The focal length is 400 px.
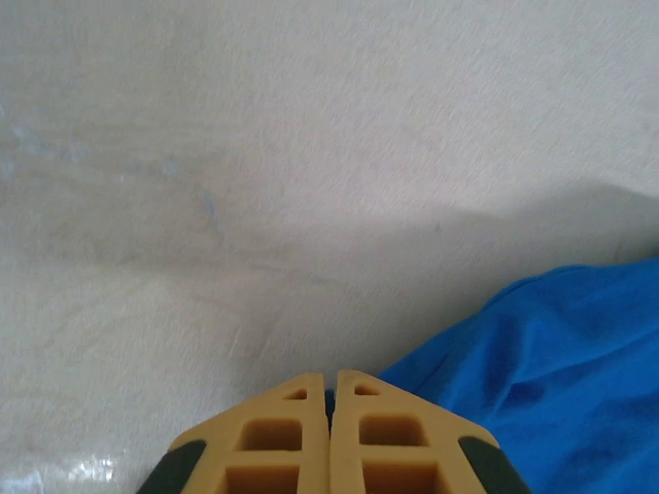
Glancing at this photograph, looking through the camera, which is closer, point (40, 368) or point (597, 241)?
point (40, 368)

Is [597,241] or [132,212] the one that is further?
[597,241]

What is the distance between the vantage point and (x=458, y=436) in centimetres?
6.3

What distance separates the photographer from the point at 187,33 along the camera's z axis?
11.2cm

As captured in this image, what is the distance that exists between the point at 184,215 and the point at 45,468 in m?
0.085

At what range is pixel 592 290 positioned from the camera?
13.4 cm

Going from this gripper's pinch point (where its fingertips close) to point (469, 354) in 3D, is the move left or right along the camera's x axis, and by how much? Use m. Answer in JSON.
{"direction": "right", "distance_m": 0.042}

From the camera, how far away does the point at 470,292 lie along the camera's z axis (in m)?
0.149

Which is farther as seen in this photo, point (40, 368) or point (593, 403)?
point (593, 403)

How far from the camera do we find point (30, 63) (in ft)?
0.336

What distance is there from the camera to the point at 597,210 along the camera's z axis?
6.33 inches

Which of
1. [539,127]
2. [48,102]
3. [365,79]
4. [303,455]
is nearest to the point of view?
[303,455]

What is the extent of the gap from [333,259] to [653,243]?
0.145 metres

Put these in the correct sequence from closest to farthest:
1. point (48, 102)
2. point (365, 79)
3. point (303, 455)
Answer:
1. point (303, 455)
2. point (48, 102)
3. point (365, 79)

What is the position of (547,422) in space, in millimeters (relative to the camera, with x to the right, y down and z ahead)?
(76, 61, 135)

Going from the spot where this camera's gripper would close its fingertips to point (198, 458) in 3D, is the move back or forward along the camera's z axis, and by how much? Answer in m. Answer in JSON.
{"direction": "back", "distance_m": 0.035}

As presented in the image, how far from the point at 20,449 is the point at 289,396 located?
92mm

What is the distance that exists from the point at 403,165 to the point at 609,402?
0.114 metres

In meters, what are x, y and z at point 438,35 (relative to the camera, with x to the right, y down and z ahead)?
(0.037, -0.069, 0.132)

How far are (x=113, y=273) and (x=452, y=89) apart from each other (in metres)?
0.123

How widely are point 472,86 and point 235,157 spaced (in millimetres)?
85

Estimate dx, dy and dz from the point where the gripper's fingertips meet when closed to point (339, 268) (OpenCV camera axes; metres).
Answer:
(0.004, -0.026, 0.040)

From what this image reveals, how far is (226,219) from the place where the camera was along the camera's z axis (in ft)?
0.398

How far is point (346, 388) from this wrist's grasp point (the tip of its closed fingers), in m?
0.013

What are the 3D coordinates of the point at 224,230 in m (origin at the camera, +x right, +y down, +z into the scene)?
(-0.030, -0.004, 0.122)

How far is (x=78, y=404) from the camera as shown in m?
0.117

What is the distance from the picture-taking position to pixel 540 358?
124 mm
